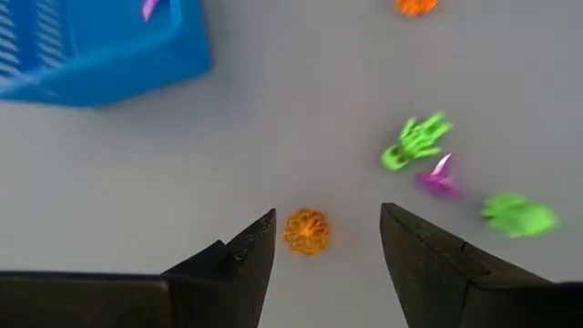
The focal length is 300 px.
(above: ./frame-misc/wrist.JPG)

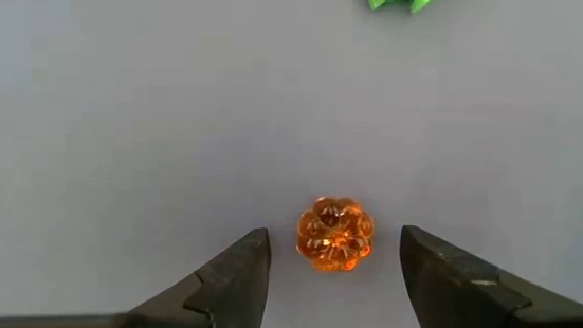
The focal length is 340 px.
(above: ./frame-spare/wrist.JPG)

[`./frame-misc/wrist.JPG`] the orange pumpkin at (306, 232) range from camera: 5.6 inches.
